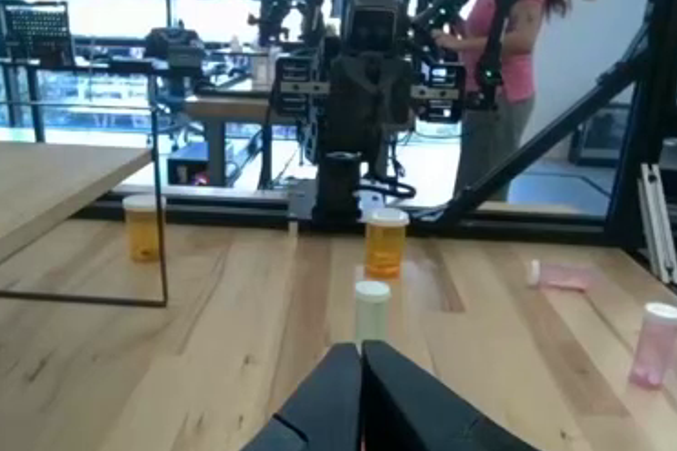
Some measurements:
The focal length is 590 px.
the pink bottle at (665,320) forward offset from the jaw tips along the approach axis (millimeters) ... 295
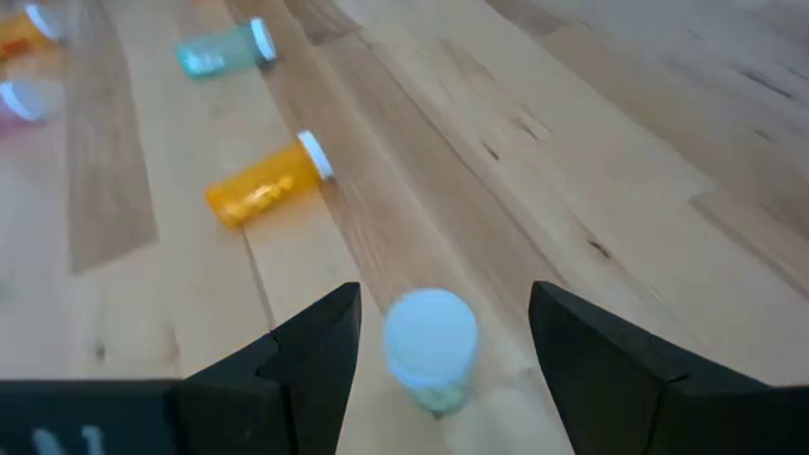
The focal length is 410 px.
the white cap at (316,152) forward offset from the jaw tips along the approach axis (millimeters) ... 119
